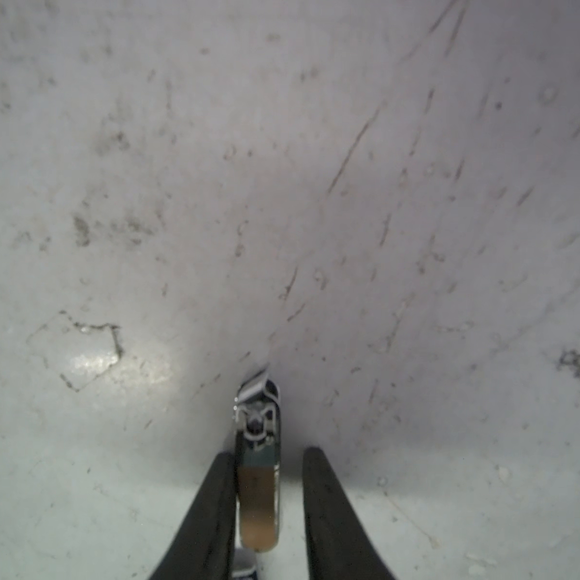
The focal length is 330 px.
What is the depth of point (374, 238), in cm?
8.1
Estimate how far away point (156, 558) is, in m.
0.106
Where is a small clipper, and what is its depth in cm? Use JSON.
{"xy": [256, 483], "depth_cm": 8.9}
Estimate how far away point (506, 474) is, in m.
0.098
